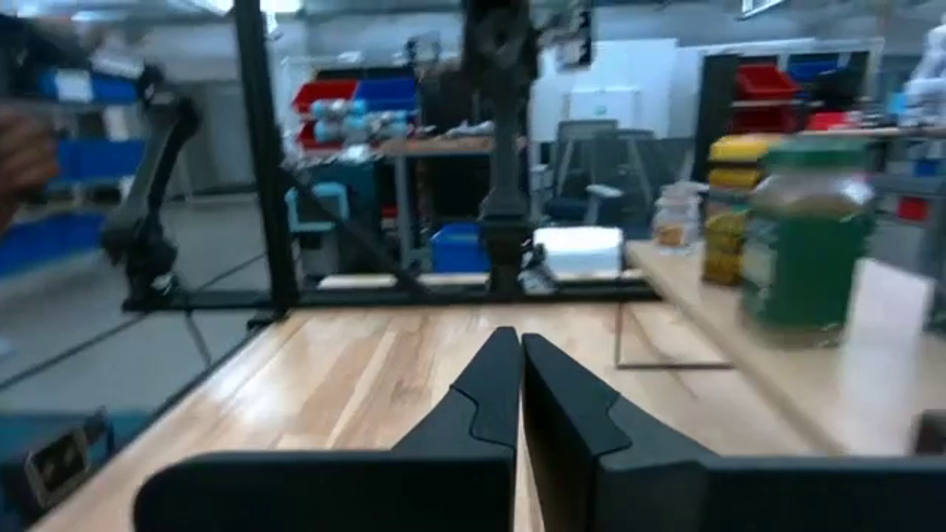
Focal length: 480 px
Give me the longest visible dimension of the jar at pixel x=809, y=222.
=> 10.8 centimeters
How far away does the jar at pixel x=809, y=222 sit from the point where this was shot?
=> 23.7 centimeters
